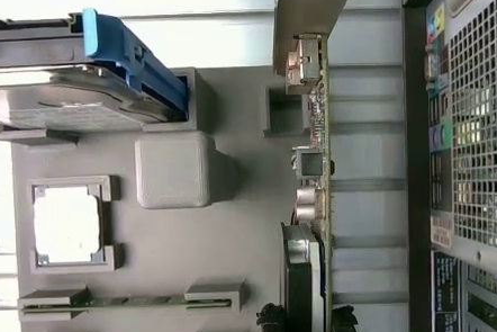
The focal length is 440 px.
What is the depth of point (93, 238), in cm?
29.6
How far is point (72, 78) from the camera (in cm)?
16.7
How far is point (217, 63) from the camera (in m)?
0.315
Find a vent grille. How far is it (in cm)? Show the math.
Position in the image: (491, 55)
Edge pixels: (490, 4), (495, 247)
Size in pixels = sqrt((495 - 490)**2 + (247 - 4)**2) = 243 px
Physical size ~ 11.2 cm
Depth = focal length * physical size / size in pixels = 440 * 11.2 / 243 = 20.3 cm
